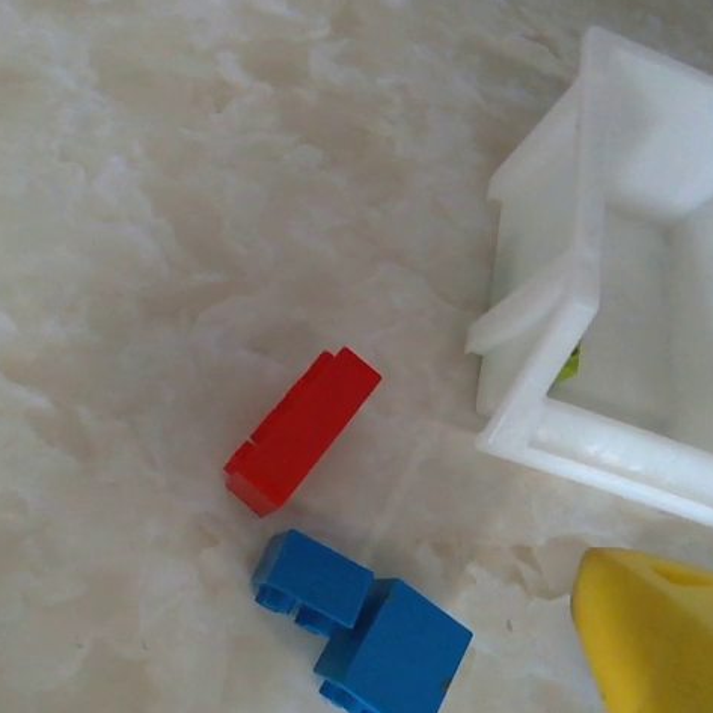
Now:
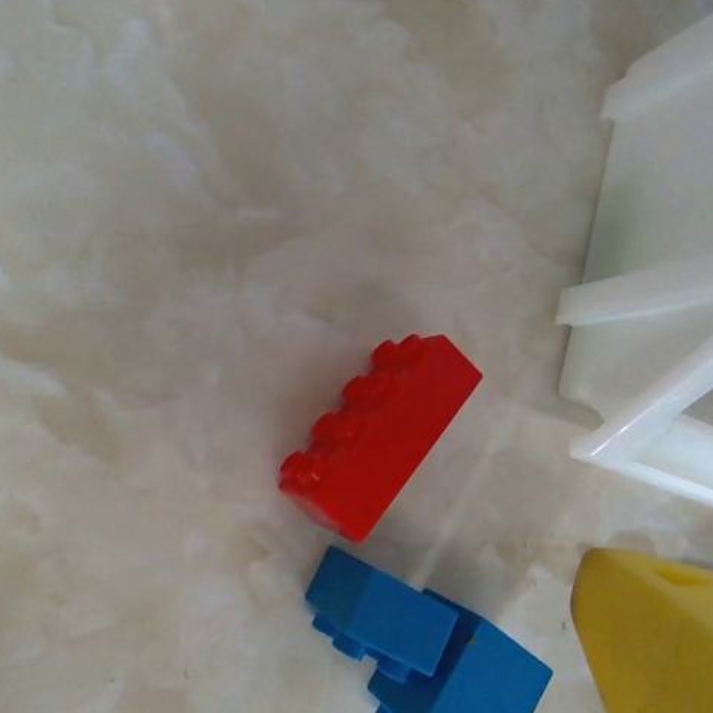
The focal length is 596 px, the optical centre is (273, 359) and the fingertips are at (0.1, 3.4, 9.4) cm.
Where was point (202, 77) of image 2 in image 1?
[164, 188]
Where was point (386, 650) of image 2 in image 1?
[312, 603]
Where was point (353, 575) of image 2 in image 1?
[281, 542]
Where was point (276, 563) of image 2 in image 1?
[224, 549]
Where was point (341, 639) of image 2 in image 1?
[270, 593]
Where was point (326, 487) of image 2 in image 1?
[254, 466]
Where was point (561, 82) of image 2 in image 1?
[451, 177]
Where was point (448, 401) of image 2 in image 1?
[352, 397]
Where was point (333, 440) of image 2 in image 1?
[262, 434]
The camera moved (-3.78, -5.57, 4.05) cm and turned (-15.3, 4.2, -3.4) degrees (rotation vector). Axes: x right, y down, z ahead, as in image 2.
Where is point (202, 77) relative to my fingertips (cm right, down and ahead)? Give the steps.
Same point in image 1: (164, 188)
Lens distortion: small
Without the rotation = (164, 188) rotated by (15.3, -4.2, 3.4) degrees = (118, -17)
Disparity in y = -17 - 77 = -94 px
Pixels from centre = -17 - 359 = -376 px
Depth = (focal length * move down - pixels from centre * move ahead) / disparity = (596 * (-5.57) - (-376) * 4.05) / (-94) = (-3319.72 - (-1522.8)) / (-94) = -1796.92 / (-94) = 19.1 cm
Right of the camera = (x - centre x) * depth / focal length = (202 - 273) * 19.1 / 596 = -2.3 cm
Down from the camera = (y - centre y) * depth / focal length = (77 - 359) * 19.1 / 596 = -9.0 cm
From the fingertips = (right, down, depth) - fingertips = (-2.3, -9.0, 19.1) - (0.1, 3.4, 9.4) = (-2.4, -12.4, 9.7) cm
Would the fingertips close on that exact spot? no
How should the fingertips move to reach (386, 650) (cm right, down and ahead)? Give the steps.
Same point in image 1: (312, 603)
Lens distortion: small
Without the rotation = (312, 603) rotated by (15.3, -4.2, 3.4) degrees = (258, 432)
Disparity in y = 432 - 650 = -218 px
Pixels from centre = 432 - 359 = 73 px
Depth = (focal length * move down - pixels from centre * move ahead) / disparity = (596 * (-5.57) - 73 * 4.05) / (-218) = (-3319.72 - 295.65) / (-218) = -3615.37 / (-218) = 16.6 cm
Right of the camera = (x - centre x) * depth / focal length = (386 - 273) * 16.6 / 596 = 3.1 cm
Down from the camera = (y - centre y) * depth / focal length = (650 - 359) * 16.6 / 596 = 8.1 cm
From the fingertips = (right, down, depth) - fingertips = (3.1, 8.1, 16.6) - (0.1, 3.4, 9.4) = (3.0, 4.7, 7.2) cm
Would the fingertips close on that exact spot? no
